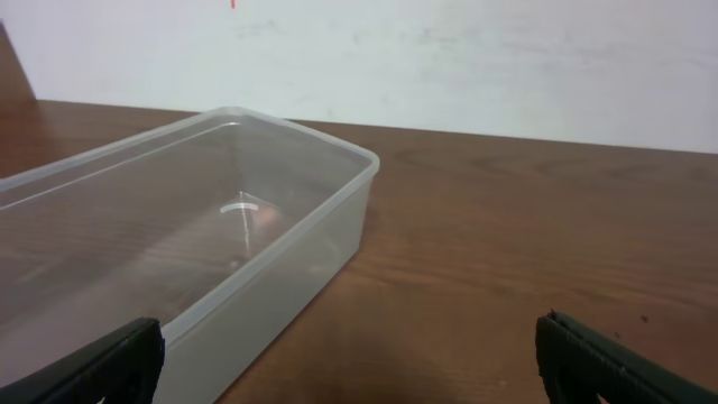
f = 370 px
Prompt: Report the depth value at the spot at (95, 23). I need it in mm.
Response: ~529 mm

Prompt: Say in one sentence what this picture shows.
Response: A translucent plastic bin sits on a brown wooden surface in front of a white background, with dark gripper fingers at the lower edges.

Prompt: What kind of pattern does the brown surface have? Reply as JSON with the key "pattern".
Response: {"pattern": "wood grain"}

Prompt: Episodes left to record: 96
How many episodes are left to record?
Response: 96 episodes

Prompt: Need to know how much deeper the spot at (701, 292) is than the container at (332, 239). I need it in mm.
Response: ~58 mm

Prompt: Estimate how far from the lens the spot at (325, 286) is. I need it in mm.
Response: ~312 mm

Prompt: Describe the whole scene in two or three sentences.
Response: A brown wood-grain tabletop fills most of the view, with a pale wall-like surface behind it. A clear, open plastic bin stands on the left, and the right side of the table is mostly bare. Two black gripper tips poke in from the bottom left and bottom right.

